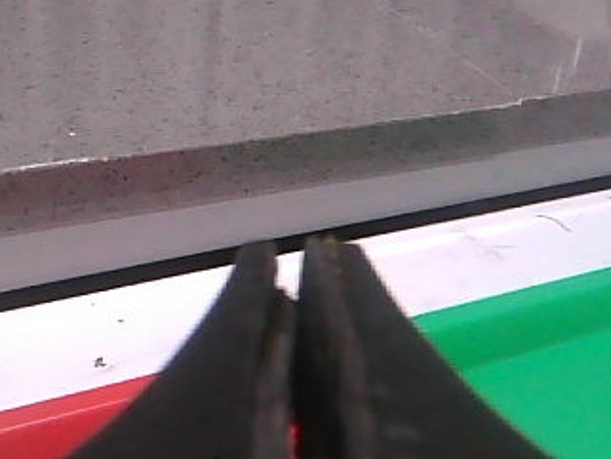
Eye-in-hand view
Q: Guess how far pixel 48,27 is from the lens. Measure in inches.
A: 26.9 inches
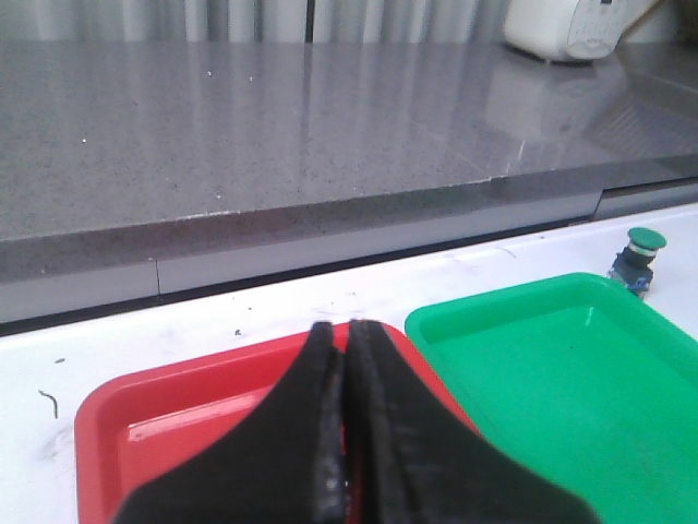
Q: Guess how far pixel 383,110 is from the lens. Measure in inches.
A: 31.5 inches
